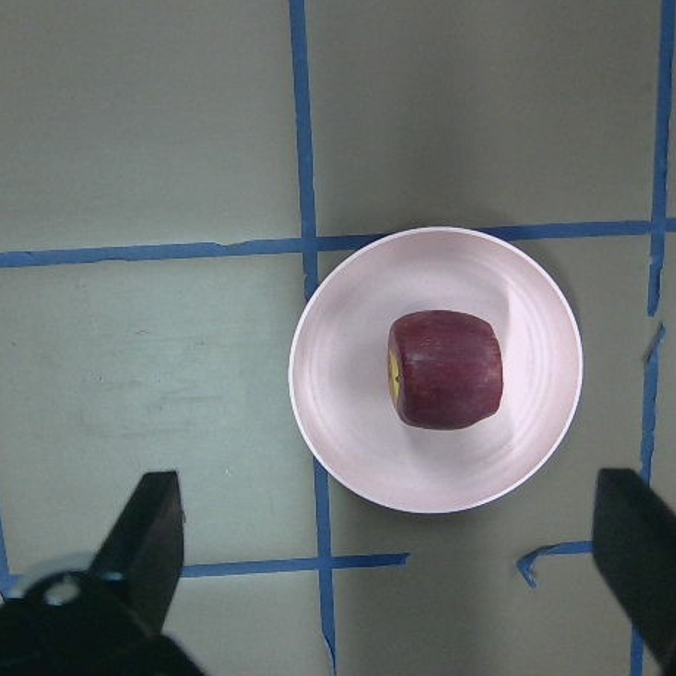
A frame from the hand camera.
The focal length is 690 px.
### What advance is still needed to bring the fingertips level with the apple located at (444, 353)?
25 centimetres.

### Along the approach axis only, how far from the fingertips to the plate located at (407, 469)?
31 centimetres.

### Is the apple located at (444, 353) to the gripper's left or to its right?
Right.

### Camera view: the plate located at (407, 469) left or right of the gripper?
Right.

